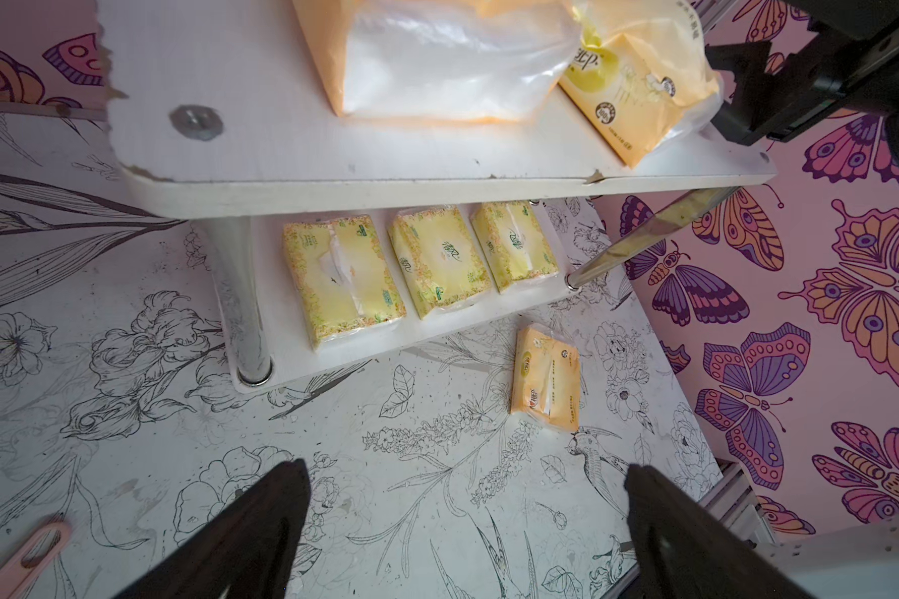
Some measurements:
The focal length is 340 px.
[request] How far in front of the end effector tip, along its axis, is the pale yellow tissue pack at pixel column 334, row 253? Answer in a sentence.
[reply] The forward distance from the fingertips along the approach axis to the pale yellow tissue pack at pixel column 334, row 253 is 0.266 meters.
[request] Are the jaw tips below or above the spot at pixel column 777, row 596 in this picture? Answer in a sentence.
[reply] The jaw tips appear above the spot at pixel column 777, row 596 in the picture.
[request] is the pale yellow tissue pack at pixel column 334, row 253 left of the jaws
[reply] yes
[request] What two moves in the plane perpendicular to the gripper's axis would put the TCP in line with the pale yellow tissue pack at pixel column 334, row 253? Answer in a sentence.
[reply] The in-plane displacement from the gripper axis to the pale yellow tissue pack at pixel column 334, row 253 amounts to 0.138 meters to the left and 0.037 meters down.
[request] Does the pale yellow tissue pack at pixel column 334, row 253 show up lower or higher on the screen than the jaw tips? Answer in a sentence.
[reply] In the photo, the pale yellow tissue pack at pixel column 334, row 253 appears higher than the jaw tips.
